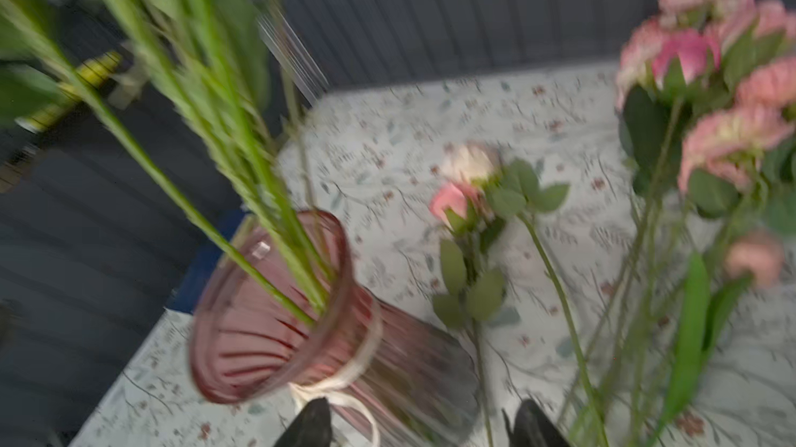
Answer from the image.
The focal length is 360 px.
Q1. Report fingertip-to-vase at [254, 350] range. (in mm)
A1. Around 145 millimeters.

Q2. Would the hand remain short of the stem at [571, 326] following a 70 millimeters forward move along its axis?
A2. Yes.

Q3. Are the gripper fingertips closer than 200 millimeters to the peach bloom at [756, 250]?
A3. No.

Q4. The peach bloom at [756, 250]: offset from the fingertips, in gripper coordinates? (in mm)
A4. 246 millimeters right; 52 millimeters down; 158 millimeters forward.

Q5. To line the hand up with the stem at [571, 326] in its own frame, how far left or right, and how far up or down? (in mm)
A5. 127 millimeters right; 126 millimeters down.

